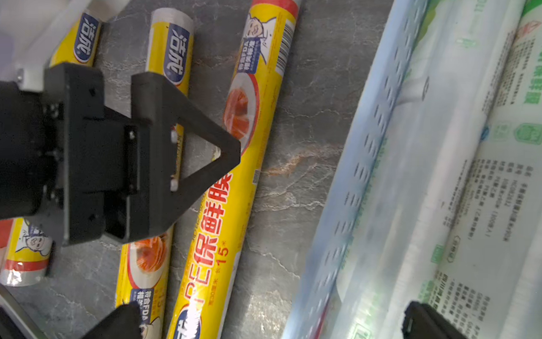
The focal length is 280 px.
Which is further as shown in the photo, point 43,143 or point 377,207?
point 377,207

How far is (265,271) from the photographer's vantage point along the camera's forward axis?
0.750 feet

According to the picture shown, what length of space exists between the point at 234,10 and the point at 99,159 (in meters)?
0.219

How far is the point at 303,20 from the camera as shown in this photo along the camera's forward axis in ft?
0.800

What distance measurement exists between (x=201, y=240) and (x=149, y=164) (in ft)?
0.336

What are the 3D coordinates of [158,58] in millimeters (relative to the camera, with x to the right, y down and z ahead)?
(-101, -93, 252)

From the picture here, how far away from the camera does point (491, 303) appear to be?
134 mm

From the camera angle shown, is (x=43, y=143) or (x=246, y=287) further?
(x=246, y=287)

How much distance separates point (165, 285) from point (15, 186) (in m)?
0.172

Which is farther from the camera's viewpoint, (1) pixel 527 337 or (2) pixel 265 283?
(2) pixel 265 283

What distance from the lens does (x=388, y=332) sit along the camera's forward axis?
0.152 m

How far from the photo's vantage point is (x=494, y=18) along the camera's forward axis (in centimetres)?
14.9

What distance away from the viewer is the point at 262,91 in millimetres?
214

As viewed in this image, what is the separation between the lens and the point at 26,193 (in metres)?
0.109

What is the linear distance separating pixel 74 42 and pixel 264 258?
1.019ft

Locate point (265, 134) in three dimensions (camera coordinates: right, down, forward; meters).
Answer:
(-0.005, -0.026, 0.221)

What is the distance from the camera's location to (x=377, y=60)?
5.31 inches

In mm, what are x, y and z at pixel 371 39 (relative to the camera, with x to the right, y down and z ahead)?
(78, -94, 218)

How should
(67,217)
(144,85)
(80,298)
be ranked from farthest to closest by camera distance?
(80,298), (144,85), (67,217)

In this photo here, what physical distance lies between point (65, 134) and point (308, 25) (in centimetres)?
20.3

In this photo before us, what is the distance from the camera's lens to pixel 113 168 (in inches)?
4.58

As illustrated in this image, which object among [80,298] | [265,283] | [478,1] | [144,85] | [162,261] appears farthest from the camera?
[80,298]

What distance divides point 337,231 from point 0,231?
0.451 meters
